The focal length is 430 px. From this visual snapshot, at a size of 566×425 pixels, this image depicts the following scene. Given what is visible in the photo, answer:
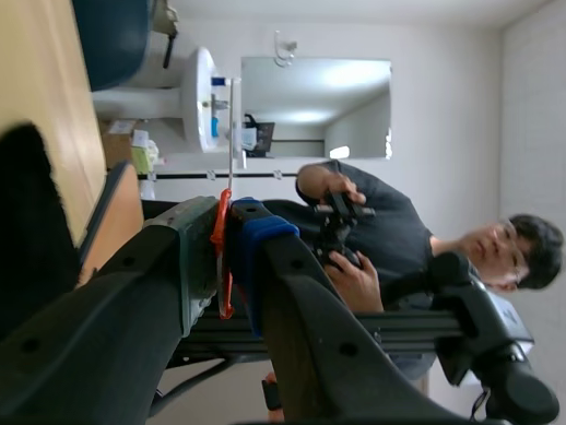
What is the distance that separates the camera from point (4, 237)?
0.176m

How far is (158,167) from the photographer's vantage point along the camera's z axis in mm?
2569

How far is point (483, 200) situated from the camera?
2800 mm

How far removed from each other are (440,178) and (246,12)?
1604mm

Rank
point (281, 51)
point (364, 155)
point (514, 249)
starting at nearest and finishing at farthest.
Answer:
point (514, 249)
point (281, 51)
point (364, 155)

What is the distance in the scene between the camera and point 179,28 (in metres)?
2.642

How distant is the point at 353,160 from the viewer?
2.968m

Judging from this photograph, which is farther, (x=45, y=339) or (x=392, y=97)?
(x=392, y=97)

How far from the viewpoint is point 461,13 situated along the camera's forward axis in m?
2.528

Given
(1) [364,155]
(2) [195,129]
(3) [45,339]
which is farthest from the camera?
(1) [364,155]

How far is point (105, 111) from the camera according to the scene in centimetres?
245.9

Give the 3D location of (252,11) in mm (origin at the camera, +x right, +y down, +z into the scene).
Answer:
(-182, -1214, 2537)

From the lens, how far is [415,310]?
0.895 meters

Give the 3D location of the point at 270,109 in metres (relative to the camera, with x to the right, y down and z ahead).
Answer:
(-0.092, -0.731, 3.029)

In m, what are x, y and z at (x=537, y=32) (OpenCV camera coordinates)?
(1.428, -1.016, 2.414)

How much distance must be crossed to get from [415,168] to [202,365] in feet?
7.345

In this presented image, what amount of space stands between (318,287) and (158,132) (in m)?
2.661

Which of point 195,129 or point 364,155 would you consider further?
point 364,155

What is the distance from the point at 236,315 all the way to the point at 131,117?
1.992m

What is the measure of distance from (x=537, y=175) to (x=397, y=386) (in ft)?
9.077

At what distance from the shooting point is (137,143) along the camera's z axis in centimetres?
209.0

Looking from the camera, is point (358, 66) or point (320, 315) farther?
point (358, 66)
